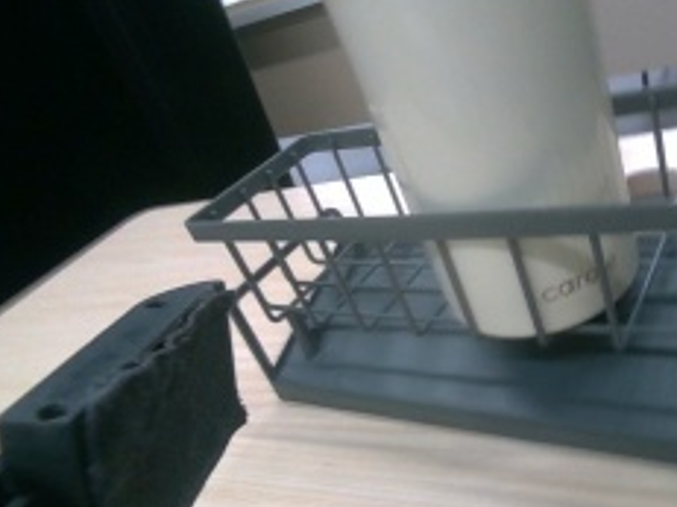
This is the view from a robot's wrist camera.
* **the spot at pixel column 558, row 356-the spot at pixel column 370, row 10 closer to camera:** The spot at pixel column 370, row 10
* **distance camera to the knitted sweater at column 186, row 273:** Can't see any knitted sweater
